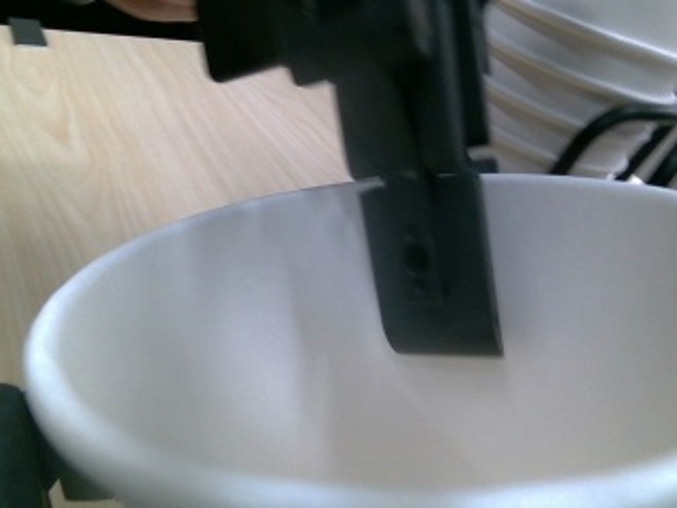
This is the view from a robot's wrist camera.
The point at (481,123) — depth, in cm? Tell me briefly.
In this image, the depth of the point at (481,123) is roughly 11.5 cm.
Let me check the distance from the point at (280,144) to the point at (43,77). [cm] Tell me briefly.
The straight-line distance between the point at (280,144) and the point at (43,77) is 16.8 cm.
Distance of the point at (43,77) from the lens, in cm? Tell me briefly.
From where the picture was taken, the point at (43,77) is about 31.8 cm away.
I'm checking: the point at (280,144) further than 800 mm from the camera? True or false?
False
